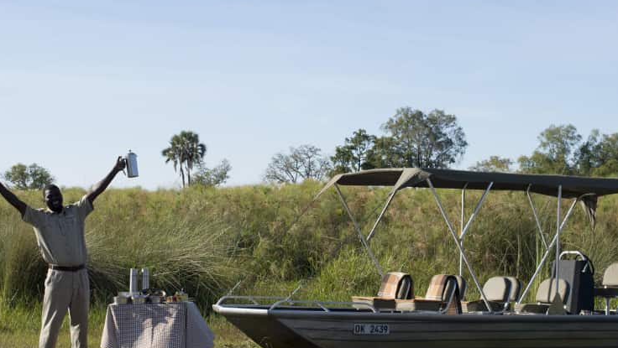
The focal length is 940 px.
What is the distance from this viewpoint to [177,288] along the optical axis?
17.6 meters

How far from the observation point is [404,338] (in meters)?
11.8

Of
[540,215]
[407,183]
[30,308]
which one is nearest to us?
[407,183]

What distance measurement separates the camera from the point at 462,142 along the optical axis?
73.0m

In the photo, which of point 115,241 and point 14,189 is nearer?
point 115,241

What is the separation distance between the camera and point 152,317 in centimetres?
999

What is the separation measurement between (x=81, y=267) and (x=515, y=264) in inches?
556

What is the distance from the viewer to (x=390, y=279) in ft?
43.6

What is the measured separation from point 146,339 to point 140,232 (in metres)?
8.96

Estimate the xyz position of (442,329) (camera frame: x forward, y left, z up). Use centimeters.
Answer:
(1194, -171, -199)

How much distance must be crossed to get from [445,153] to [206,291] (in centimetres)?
5503

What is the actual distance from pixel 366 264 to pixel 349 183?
20.0ft

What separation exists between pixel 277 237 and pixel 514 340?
11809 millimetres

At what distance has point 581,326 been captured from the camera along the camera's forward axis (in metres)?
13.0

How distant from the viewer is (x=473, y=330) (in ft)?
39.7

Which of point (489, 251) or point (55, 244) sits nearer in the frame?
point (55, 244)

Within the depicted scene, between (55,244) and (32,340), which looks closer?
(55,244)

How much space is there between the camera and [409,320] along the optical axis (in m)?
11.8

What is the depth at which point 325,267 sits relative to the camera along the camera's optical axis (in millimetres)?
20327

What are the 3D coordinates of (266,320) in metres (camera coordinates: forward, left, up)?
(11.14, 0.50, -1.74)

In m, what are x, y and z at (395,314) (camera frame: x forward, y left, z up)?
(11.69, -1.08, -1.76)

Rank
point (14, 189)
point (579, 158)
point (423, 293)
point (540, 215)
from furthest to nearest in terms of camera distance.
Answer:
point (579, 158)
point (14, 189)
point (540, 215)
point (423, 293)

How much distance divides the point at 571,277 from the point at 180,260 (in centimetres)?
790
